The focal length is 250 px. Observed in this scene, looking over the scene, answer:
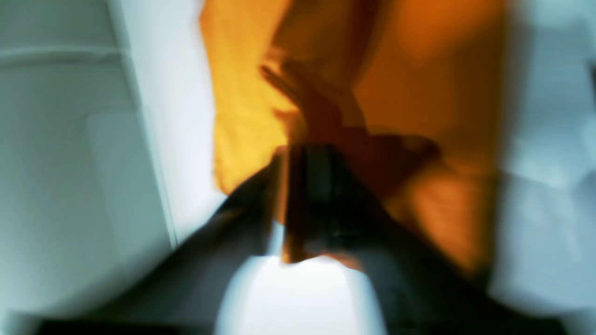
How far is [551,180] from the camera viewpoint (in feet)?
0.334

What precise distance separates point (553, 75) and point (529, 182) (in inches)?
1.71

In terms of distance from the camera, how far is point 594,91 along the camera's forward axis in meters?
0.085

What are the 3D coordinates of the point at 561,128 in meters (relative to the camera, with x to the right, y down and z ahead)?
(0.099, -0.016, 0.095)

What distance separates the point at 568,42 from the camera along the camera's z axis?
0.285ft

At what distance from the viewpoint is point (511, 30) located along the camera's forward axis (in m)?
0.098

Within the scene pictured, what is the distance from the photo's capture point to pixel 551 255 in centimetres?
10.9

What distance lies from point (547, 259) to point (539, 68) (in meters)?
0.082

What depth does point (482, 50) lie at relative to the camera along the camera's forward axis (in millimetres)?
106

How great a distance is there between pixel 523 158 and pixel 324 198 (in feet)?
0.293

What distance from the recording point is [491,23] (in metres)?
0.102

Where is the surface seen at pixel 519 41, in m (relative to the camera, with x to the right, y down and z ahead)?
(0.085, -0.050, 0.097)

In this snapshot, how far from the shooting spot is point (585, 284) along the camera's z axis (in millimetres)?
102

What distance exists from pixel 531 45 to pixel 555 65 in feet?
0.037

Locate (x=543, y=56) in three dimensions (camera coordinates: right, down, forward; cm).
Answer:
(9.0, -4.3, 9.3)

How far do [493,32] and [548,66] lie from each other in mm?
24

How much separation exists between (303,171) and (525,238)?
0.350 ft

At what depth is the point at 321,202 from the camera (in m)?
0.090
